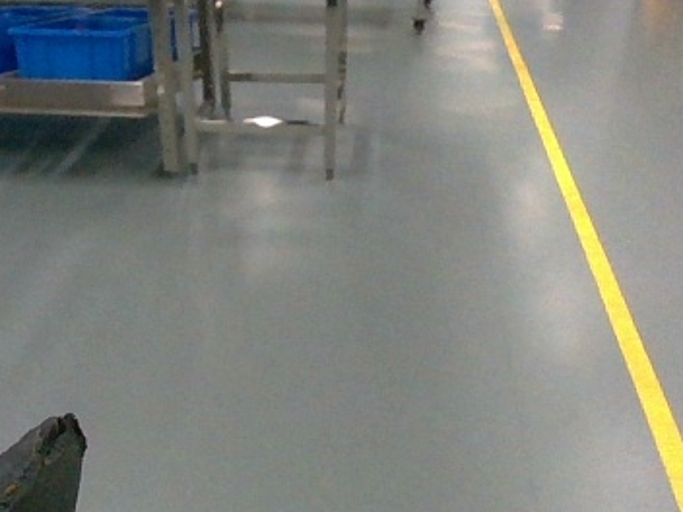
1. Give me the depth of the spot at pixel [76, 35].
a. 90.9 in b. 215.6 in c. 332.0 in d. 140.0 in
a
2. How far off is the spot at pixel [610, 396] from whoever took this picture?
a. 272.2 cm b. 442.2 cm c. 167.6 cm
c
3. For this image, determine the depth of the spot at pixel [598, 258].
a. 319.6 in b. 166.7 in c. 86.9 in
c
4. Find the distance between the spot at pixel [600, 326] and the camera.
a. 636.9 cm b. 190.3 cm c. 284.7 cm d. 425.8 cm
b
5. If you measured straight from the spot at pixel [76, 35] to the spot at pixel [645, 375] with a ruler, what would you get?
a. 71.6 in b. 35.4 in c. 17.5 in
a
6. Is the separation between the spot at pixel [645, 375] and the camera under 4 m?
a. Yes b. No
a
